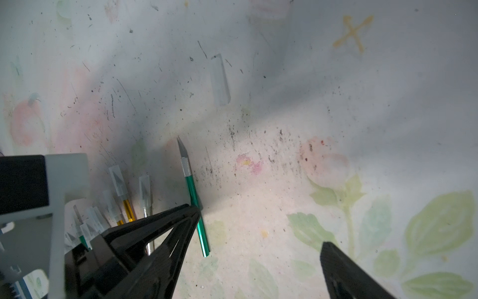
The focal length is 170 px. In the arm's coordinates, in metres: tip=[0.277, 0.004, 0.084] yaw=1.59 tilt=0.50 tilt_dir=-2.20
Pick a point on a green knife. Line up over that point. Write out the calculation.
Green knife: at (185, 160)
Spot straight below the gripper: (273, 196)
Error right in the image ≈ -0.104 m
Error up in the image ≈ 0.027 m
Image right, in the arm's axes = (cos(yaw), sin(yaw)) = (cos(1.59), sin(1.59)) = (-0.019, 1.000)
Image up, in the arm's axes = (-sin(yaw), cos(yaw)) = (-1.000, -0.019)
Move = error right × image right + error up × image up = -0.104 × (-0.019, 1.000) + 0.027 × (-1.000, -0.019) = (-0.025, -0.105) m
Target = tip + move = (0.277, 0.004) + (-0.025, -0.105) = (0.252, -0.101) m
Distance to move = √((-0.025)² + (-0.105)²) = 0.108 m
Already lined up (within 0.02 m)? 0.108 ≥ 0.02, so no
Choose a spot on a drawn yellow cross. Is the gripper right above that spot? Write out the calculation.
Drawn yellow cross: at (352, 33)
Spot straight below the gripper: (273, 196)
Error right in the image ≈ 0.053 m
Error up in the image ≈ 0.127 m
Image right, in the arm's axes = (cos(yaw), sin(yaw)) = (cos(1.59), sin(1.59)) = (-0.019, 1.000)
Image up, in the arm's axes = (-sin(yaw), cos(yaw)) = (-1.000, -0.019)
Move = error right × image right + error up × image up = 0.053 × (-0.019, 1.000) + 0.127 × (-1.000, -0.019) = (-0.128, 0.051) m
Target = tip + move = (0.277, 0.004) + (-0.128, 0.051) = (0.149, 0.055) m
Distance to move = √((-0.128)² + 0.051²) = 0.138 m
Lined up (within 0.02 m)? 0.138 ≥ 0.02, so no
